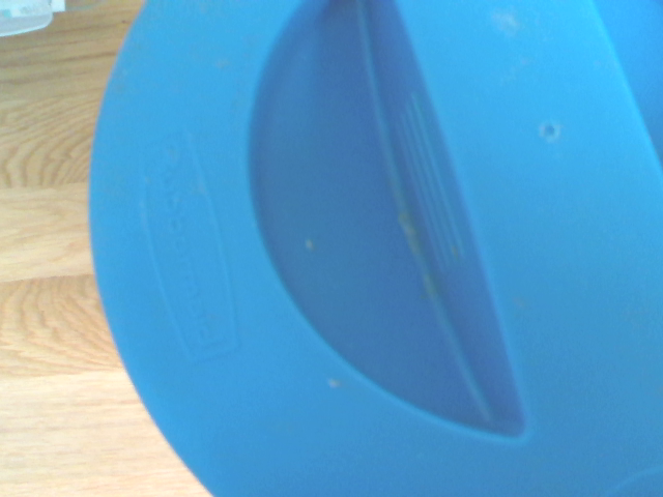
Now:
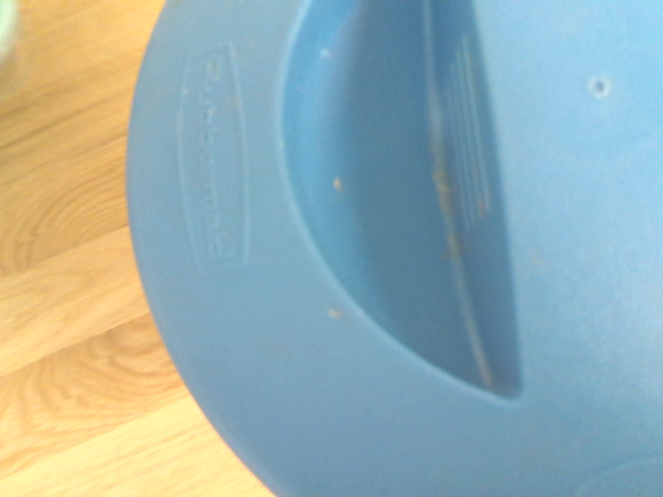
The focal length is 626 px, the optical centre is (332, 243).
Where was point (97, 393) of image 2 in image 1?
[74, 332]
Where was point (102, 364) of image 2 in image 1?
[88, 305]
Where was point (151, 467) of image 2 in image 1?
[101, 424]
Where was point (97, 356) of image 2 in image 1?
[86, 295]
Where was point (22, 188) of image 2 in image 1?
[70, 106]
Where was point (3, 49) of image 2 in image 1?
out of view
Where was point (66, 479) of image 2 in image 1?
[15, 407]
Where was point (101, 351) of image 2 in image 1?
[91, 292]
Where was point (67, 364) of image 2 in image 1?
[55, 293]
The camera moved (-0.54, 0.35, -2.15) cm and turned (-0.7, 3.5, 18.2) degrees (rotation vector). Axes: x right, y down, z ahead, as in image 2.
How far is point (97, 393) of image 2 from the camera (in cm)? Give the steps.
Match in image 1: (74, 332)
Lens distortion: small
Corrected for the turn = (74, 332) rotated by (0.7, -3.5, -18.2) degrees = (70, 410)
Parallax in x = 70 - 97 = -27 px
Pixels from centre = 70 - 332 = -262 px
Depth = (focal length × move right - pixels from centre × move ahead) / parallax = (626 × (-0.54) - (-262) × (-2.15)) / (-27) = (-338.04 - 563.3) / (-27) = -901.34 / (-27) = 33.4 cm
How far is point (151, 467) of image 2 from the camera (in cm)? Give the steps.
Match in image 1: (101, 424)
Lens distortion: small
Corrected for the turn = (101, 424) rotated by (0.7, -3.5, -18.2) degrees = (127, 490)
Parallax in x = 127 - 151 = -24 px
Pixels from centre = 127 - 332 = -205 px
Depth = (focal length × move right - pixels from centre × move ahead) / parallax = (626 × (-0.54) - (-205) × (-2.15)) / (-24) = (-338.04 - 440.75) / (-24) = -778.79 / (-24) = 32.4 cm
